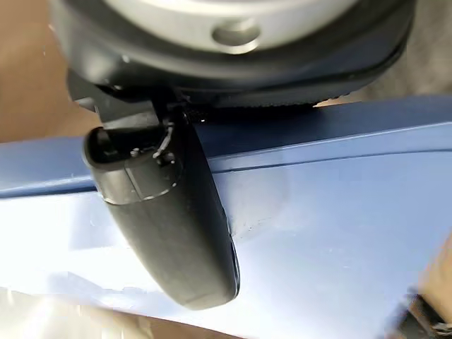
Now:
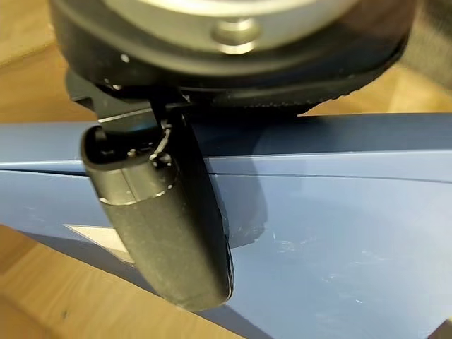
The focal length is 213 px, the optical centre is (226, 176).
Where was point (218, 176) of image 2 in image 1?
moved
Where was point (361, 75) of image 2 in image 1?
on the gripper
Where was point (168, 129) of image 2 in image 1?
on the gripper
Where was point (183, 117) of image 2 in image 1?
on the gripper
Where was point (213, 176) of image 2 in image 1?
moved
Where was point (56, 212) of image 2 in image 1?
hidden
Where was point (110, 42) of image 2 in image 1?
on the gripper
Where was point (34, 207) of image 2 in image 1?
hidden
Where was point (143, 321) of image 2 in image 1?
hidden
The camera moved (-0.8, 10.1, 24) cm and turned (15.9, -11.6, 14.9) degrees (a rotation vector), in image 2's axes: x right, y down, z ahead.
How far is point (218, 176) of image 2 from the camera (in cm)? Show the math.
In image 1: it moved, so can't triangulate
Estimated depth ≈ 8.2 cm
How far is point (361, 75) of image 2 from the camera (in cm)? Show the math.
In image 1: it moves with the camera, so can't triangulate
Estimated depth ≈ 5.2 cm
